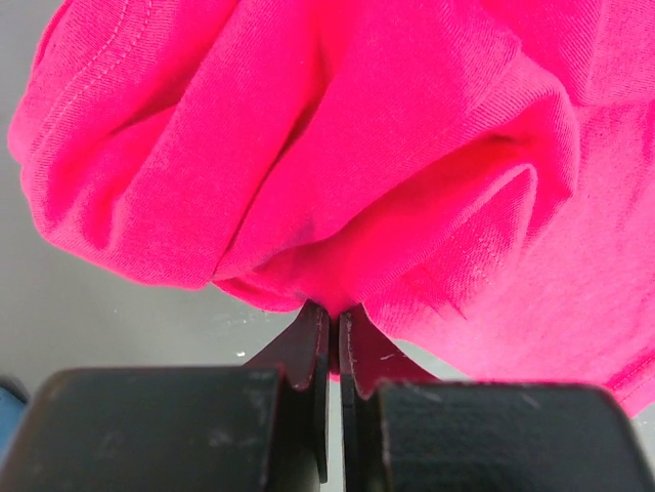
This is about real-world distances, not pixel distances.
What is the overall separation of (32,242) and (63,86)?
0.383 ft

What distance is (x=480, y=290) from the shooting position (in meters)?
0.139

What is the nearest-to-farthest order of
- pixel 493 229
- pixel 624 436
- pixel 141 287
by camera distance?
pixel 624 436 → pixel 493 229 → pixel 141 287

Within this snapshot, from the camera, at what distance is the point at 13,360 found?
212mm

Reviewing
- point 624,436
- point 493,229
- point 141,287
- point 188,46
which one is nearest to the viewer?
point 624,436

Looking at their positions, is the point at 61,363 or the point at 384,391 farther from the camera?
the point at 61,363

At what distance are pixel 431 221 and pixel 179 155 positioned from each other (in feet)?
0.243

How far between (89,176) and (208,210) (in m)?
0.035

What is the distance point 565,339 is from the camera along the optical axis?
184mm

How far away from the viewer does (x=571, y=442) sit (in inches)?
1.18

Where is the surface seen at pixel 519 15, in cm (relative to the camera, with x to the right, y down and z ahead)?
(5.5, -6.8, 11.7)

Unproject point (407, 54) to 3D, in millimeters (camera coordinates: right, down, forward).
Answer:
(19, -48, 100)

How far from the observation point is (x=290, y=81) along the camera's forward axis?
0.109 metres

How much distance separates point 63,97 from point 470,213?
11.8 centimetres

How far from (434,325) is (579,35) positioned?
0.104 m

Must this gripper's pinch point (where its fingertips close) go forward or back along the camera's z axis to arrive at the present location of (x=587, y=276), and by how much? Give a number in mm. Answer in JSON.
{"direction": "forward", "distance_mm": 25}

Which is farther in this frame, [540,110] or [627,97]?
[627,97]

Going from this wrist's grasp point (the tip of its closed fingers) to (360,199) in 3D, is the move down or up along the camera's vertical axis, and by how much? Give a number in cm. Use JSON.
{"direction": "up", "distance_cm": 3.2}

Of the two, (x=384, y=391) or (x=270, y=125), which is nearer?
(x=384, y=391)

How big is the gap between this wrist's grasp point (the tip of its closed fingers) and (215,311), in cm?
7.4

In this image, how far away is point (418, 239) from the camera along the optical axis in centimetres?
11.9

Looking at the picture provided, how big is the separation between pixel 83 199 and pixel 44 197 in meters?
0.010

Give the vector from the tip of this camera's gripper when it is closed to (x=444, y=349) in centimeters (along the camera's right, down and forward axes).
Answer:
(4.6, 2.4, 1.9)

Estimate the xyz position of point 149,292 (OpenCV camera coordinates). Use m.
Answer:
(-0.089, 0.022, 0.193)

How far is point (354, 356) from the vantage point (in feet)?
0.276

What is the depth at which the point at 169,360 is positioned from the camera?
0.205 metres

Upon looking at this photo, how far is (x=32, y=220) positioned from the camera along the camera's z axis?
184 millimetres
